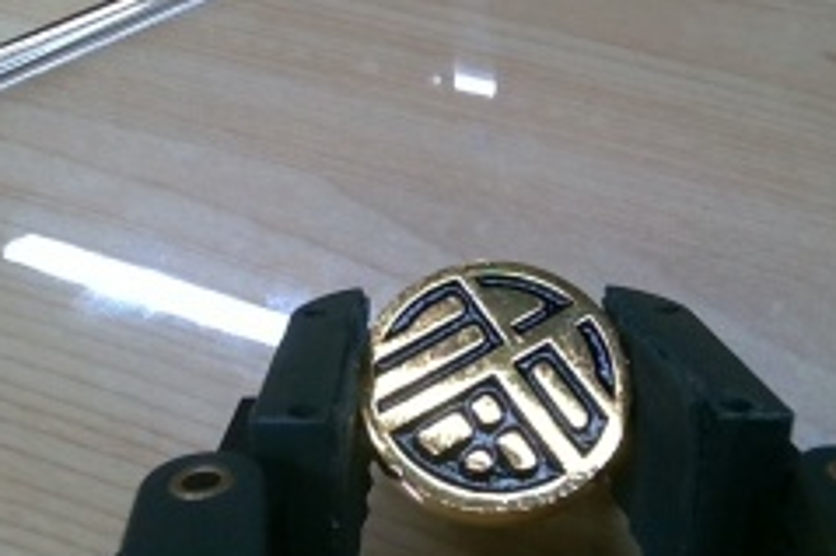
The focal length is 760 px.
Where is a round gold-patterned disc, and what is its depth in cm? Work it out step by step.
Location: (494, 407)
Opposite edges: (372, 391), (627, 391)
Apparent size = 627 - 372 = 255 px
Real size ≈ 2.7 cm
Distance from the camera = focal length * real size / apparent size = 760 * 2.7 / 255 = 8.0 cm
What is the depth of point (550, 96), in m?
0.15
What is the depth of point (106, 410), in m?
0.13
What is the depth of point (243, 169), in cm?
14.7
